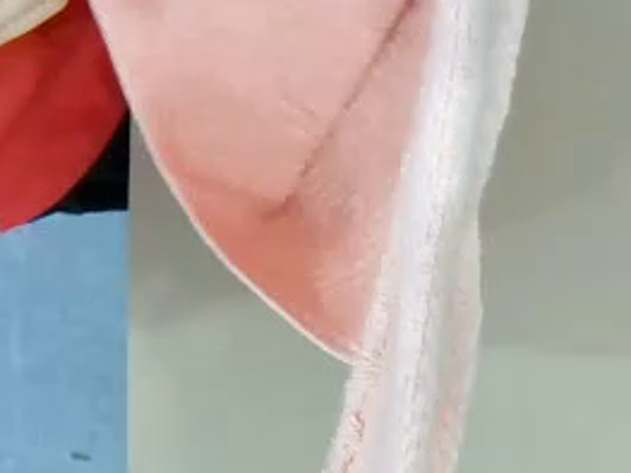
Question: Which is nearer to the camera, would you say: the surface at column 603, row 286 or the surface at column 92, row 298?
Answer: surface at column 603, row 286

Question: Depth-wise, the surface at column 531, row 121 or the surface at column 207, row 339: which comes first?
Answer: surface at column 531, row 121

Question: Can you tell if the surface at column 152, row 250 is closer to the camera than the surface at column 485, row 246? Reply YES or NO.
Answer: NO

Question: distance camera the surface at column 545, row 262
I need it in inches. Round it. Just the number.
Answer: 19

